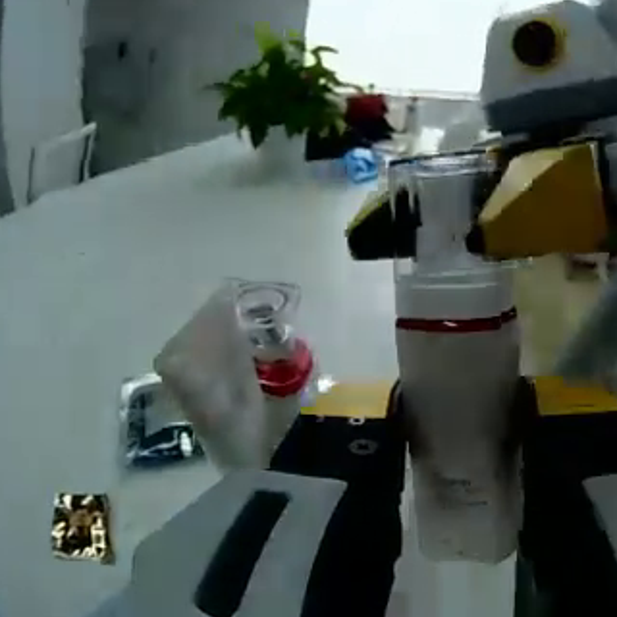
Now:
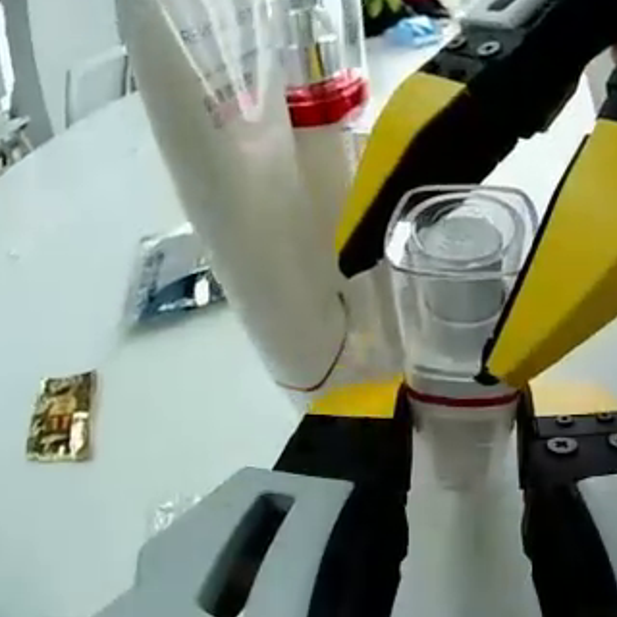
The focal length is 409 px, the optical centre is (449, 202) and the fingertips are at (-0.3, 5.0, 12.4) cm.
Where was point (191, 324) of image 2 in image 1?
[180, 471]
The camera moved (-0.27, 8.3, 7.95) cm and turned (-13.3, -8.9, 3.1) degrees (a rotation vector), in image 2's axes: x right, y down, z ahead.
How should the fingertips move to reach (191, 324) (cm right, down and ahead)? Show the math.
In image 1: (180, 471)
Lens distortion: too large to triangulate
Depth ~ 20.0 cm
Right of the camera ~ -15.3 cm
Down from the camera ~ 7.2 cm
Offset = (right, down, depth) - fingertips = (-15.3, 7.2, 20.0) - (-0.3, 5.0, 12.4) = (-15.0, 2.2, 7.6) cm
Is that point where the fingertips would close? no
